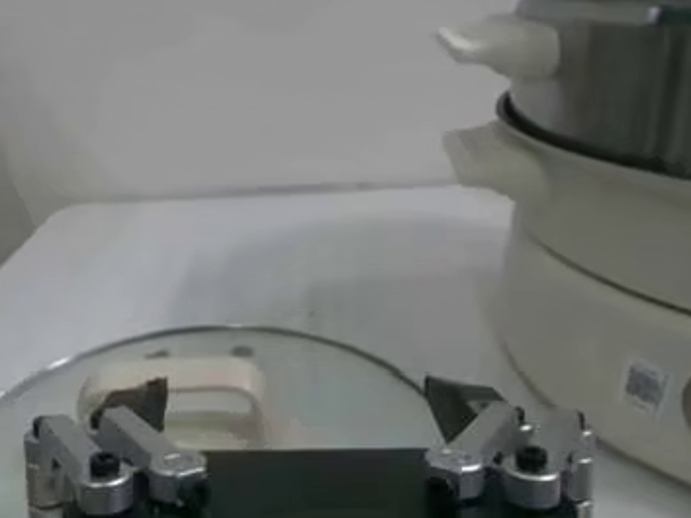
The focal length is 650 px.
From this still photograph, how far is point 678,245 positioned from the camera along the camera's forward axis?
0.275 meters

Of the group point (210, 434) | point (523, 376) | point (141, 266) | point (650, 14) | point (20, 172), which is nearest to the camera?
point (650, 14)

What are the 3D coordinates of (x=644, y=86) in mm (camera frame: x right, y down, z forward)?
(114, -67, 262)

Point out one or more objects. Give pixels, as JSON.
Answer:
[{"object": "white handle", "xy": [186, 397]}]

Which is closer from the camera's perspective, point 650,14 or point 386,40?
point 650,14

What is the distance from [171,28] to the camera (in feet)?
2.071

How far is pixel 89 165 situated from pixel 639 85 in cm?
58.2

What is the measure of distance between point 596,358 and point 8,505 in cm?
29.2

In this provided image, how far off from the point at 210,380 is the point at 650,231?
19.6 cm

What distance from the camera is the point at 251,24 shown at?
632 millimetres

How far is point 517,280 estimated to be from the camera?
382 mm

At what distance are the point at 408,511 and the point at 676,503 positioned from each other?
21.4cm

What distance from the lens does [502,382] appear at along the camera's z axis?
0.393 meters

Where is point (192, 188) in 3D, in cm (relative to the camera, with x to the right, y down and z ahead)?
(-17.1, -7.8, 70.0)

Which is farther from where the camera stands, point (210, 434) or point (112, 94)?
point (112, 94)

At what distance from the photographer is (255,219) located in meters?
0.630

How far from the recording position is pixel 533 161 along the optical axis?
325mm

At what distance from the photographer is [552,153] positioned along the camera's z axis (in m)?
0.305
